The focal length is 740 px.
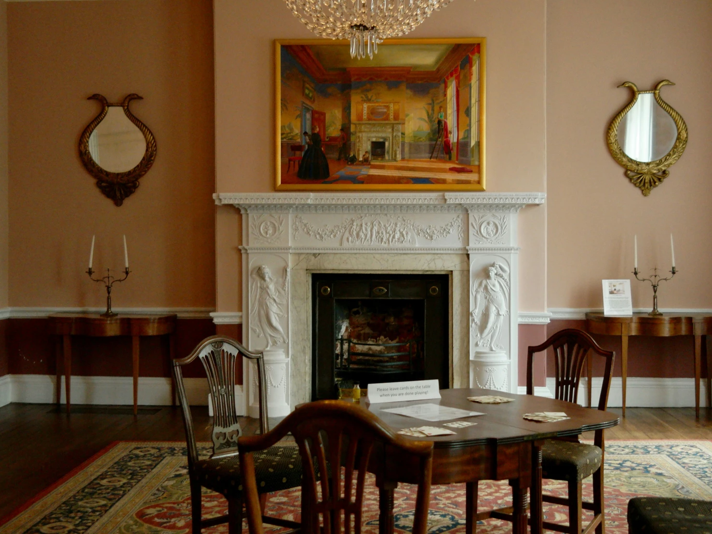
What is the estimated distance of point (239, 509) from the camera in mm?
2788

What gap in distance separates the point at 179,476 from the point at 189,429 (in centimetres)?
147

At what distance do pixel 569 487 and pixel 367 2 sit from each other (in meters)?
2.29

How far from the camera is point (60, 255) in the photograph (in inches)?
253

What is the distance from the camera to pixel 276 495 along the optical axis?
399 cm

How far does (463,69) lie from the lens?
5.82m

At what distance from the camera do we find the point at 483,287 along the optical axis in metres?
5.77

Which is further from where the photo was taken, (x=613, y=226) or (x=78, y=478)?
(x=613, y=226)

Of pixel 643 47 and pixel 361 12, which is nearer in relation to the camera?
pixel 361 12

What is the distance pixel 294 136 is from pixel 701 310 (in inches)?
144

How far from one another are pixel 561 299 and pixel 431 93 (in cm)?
203

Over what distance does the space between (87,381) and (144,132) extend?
219cm

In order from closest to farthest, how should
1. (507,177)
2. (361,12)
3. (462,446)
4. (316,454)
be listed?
1. (316,454)
2. (462,446)
3. (361,12)
4. (507,177)

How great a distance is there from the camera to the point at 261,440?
185 centimetres

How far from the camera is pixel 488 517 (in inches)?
123

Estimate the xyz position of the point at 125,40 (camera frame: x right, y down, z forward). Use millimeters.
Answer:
(-1969, -1933, 6360)

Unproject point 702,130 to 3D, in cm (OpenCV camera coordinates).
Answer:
(288, -113, 605)

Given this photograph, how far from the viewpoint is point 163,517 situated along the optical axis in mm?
3666

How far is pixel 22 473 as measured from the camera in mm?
4397

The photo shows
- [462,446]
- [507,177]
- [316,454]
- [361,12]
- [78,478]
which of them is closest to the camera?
[316,454]

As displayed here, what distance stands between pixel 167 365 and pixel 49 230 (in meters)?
1.55

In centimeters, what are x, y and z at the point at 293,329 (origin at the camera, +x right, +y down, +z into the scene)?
(-49, 50, 589)

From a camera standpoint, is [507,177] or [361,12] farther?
[507,177]
